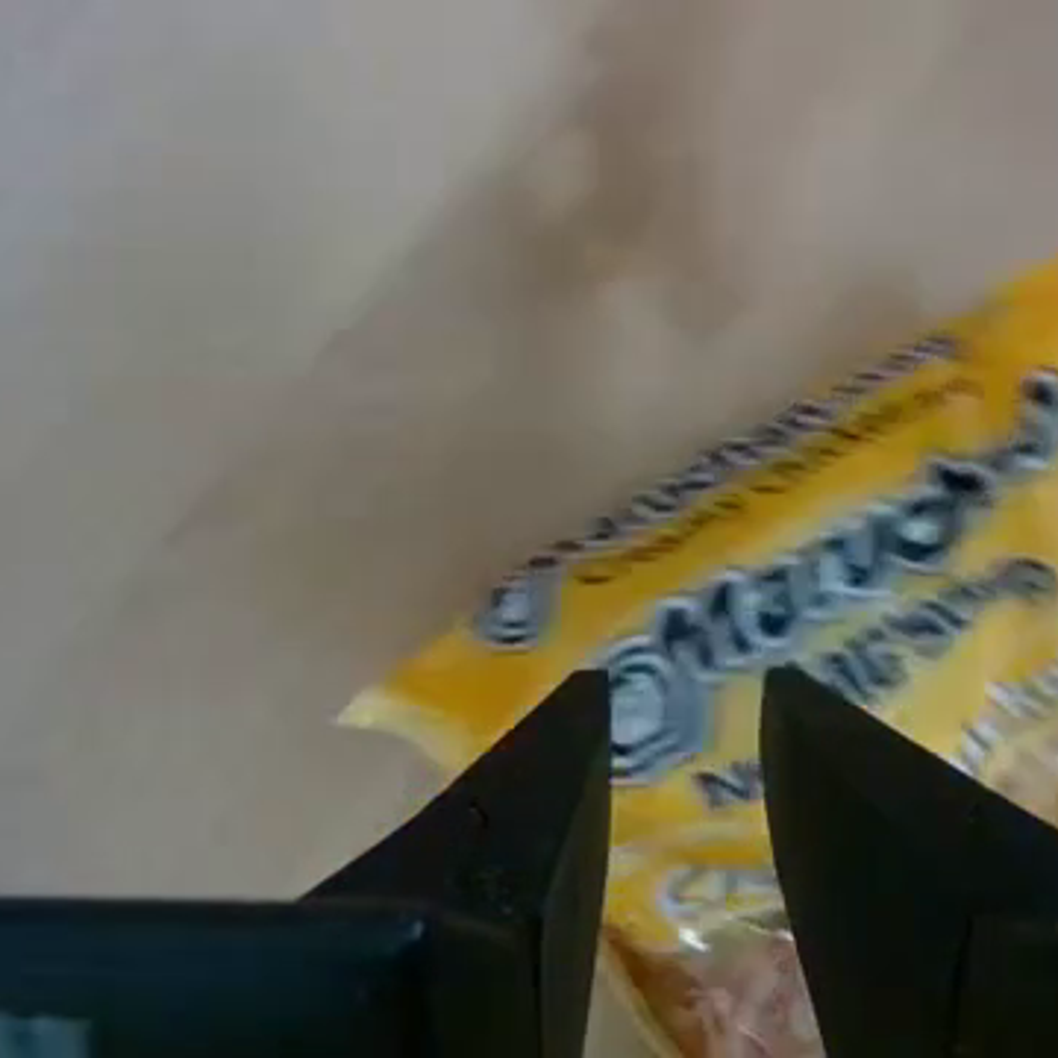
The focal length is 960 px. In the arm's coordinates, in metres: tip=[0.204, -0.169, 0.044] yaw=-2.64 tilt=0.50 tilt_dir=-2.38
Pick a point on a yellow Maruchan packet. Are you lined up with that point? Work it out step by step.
Yellow Maruchan packet: at (921, 542)
Where the gripper would land: (607, 658)
Error right in the image ≈ 0.047 m
Error up in the image ≈ 0.012 m
Image right, in the arm's axes = (cos(yaw), sin(yaw)) = (cos(-2.64), sin(-2.64)) = (-0.877, -0.481)
Image up, in the arm's axes = (-sin(yaw), cos(yaw)) = (0.481, -0.877)
Move = error right × image right + error up × image up = 0.047 × (-0.877, -0.481) + 0.012 × (0.481, -0.877) = (-0.035, -0.033) m
Target = tip + move = (0.204, -0.169) + (-0.035, -0.033) = (0.169, -0.202) m
Distance to move = √((-0.035)² + (-0.033)²) = 0.048 m
Lined up (within 0.02 m)? 0.048 ≥ 0.02, so no
